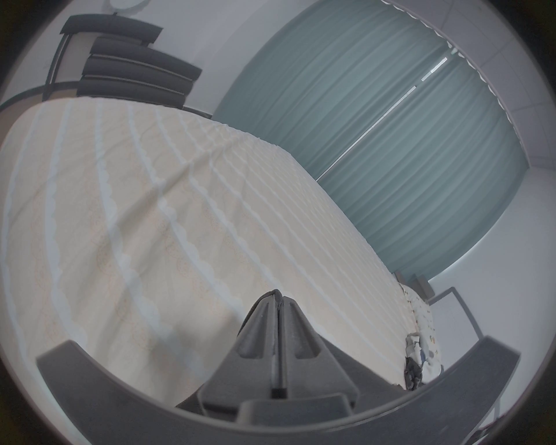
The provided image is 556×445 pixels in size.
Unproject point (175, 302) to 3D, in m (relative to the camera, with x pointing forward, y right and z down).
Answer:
(0.120, -0.101, 0.078)

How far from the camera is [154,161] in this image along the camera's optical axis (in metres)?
0.20

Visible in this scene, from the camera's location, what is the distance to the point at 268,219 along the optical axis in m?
0.33

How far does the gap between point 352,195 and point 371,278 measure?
0.98m

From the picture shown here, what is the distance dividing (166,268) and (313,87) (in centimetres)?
180.6

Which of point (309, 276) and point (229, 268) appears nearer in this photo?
point (229, 268)

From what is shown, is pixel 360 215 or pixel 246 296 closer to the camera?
pixel 246 296

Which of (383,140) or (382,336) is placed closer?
(382,336)

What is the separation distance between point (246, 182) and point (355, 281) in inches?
17.54

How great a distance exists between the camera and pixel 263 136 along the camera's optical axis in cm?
152.9

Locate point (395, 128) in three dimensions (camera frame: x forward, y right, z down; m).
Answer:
(1.000, 1.068, -0.851)

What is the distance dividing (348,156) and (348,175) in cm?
18.1

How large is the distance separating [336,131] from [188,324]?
1.61 meters

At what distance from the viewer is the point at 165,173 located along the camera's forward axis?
20.6 cm

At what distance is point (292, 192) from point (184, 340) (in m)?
0.52

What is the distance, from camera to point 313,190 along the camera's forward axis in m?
0.85

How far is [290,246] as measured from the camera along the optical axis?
1.040 feet

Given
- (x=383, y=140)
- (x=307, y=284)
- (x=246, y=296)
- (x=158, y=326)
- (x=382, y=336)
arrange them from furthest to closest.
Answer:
(x=383, y=140), (x=382, y=336), (x=307, y=284), (x=246, y=296), (x=158, y=326)

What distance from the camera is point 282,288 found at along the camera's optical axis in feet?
0.74

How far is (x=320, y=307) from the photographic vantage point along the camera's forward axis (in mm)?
256

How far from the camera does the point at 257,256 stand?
0.773ft

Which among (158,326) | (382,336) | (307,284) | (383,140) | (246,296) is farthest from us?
(383,140)

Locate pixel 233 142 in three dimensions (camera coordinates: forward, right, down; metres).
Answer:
(0.480, -0.154, -0.282)
